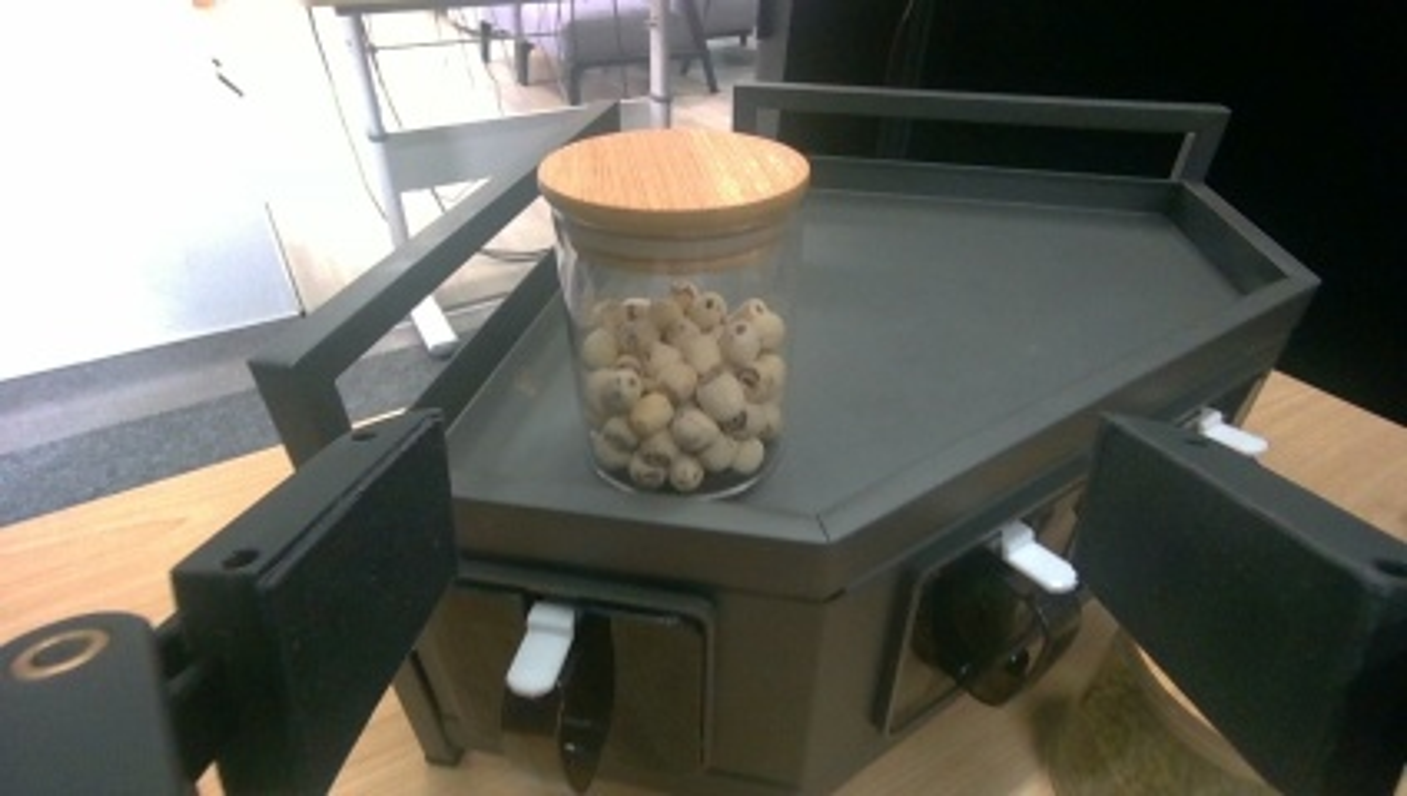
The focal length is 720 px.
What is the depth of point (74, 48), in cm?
118.3
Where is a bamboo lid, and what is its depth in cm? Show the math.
Location: (671, 184)
Opposite edges: (539, 182), (808, 182)
Span in the image = 808 - 539 = 269 px
Physical span ≈ 6.2 cm
Distance from the camera = focal length × physical span / span in the image = 720 × 6.2 / 269 = 16.6 cm
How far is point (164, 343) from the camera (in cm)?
150.3
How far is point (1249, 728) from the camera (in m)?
0.07
